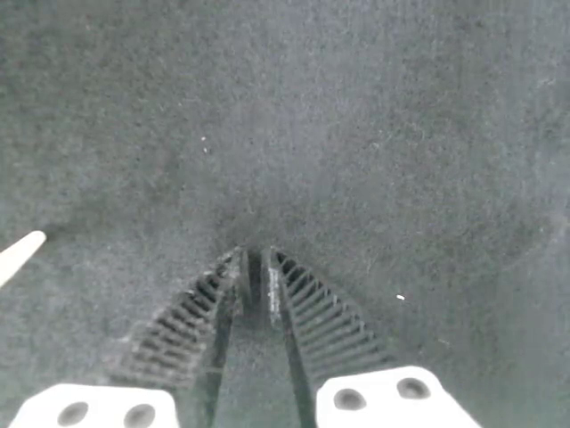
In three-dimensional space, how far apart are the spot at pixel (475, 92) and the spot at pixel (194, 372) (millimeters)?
About 119 mm
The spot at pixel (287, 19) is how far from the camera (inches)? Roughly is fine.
About 5 in
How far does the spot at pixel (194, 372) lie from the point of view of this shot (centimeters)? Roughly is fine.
About 8 cm
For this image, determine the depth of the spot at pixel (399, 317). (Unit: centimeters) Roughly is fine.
About 14 cm
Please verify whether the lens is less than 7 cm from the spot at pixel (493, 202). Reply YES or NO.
NO
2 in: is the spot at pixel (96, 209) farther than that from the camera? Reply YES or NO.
YES
